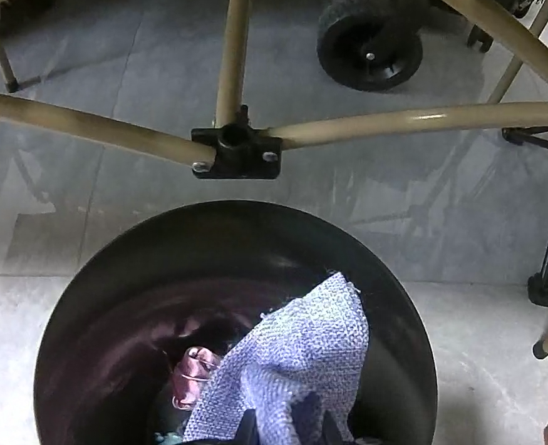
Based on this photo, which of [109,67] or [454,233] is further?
[109,67]

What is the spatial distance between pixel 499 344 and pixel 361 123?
43.7 cm

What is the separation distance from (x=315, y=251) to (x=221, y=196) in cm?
35.1

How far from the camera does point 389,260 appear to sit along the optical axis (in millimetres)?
590

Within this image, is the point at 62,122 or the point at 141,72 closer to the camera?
the point at 62,122

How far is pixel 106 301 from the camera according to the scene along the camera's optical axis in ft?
0.88

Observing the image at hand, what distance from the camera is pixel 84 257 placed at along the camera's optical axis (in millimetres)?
555

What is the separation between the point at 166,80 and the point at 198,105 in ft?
0.28

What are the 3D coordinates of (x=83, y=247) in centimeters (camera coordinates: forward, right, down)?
(56.2, -24.2, 2.5)

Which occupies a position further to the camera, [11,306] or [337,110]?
[337,110]

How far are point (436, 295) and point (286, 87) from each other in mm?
407

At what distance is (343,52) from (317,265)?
52.2 cm

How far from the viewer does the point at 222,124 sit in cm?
26.0

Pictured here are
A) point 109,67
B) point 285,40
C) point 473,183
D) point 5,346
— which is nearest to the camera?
point 5,346

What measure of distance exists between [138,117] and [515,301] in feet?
2.00

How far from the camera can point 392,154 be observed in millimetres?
691

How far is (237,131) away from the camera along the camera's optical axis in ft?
0.83

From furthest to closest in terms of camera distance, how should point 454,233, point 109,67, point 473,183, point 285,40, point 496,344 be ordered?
point 285,40 > point 109,67 > point 473,183 > point 454,233 > point 496,344

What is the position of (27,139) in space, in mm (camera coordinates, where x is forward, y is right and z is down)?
(652, -380, -143)

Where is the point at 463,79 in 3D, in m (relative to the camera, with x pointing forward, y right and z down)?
(0.828, 0.359, -0.289)

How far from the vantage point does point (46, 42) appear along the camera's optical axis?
789mm

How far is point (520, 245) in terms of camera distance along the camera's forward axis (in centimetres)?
63.2

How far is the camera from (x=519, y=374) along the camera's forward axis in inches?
20.55
